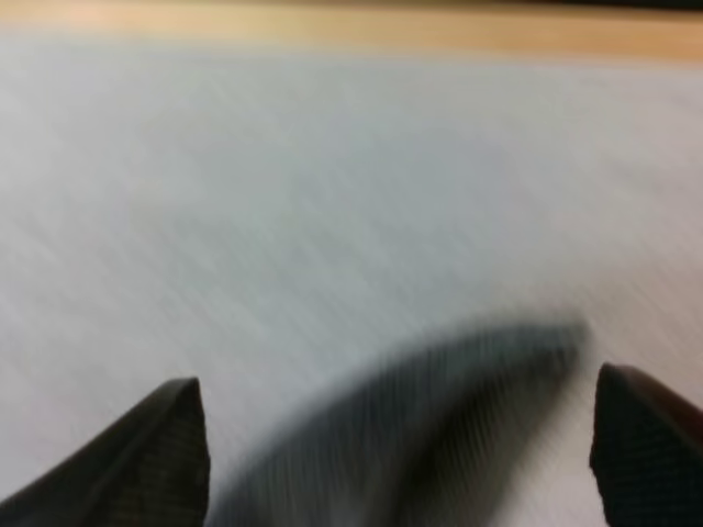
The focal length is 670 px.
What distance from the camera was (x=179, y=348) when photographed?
37.4 centimetres

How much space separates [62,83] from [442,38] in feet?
0.885

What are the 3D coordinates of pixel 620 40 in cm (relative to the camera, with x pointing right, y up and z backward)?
(14.4, 12.9, -37.2)

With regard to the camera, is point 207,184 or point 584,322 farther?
point 207,184

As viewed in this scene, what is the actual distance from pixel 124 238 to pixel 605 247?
27.7cm

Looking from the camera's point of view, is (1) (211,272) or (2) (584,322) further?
(1) (211,272)

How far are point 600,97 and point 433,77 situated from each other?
95 mm

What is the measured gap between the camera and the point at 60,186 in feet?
1.443

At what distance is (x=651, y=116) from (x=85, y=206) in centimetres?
33.8

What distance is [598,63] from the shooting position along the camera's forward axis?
371mm

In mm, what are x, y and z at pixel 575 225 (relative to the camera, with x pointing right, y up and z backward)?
(110, 25, -343)

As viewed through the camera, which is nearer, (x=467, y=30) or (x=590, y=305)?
(x=590, y=305)

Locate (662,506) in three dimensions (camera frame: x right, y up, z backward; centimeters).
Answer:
(4.1, -3.1, -9.1)

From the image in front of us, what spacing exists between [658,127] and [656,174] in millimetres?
27

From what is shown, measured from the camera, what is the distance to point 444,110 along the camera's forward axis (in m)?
0.388

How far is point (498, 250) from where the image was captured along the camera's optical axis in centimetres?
34.8

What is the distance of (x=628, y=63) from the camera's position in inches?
14.41

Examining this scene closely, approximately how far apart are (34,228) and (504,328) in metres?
0.302

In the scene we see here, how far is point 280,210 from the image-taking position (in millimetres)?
392

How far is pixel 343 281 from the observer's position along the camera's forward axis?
0.364 meters

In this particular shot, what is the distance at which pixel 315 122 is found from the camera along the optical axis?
1.343 ft
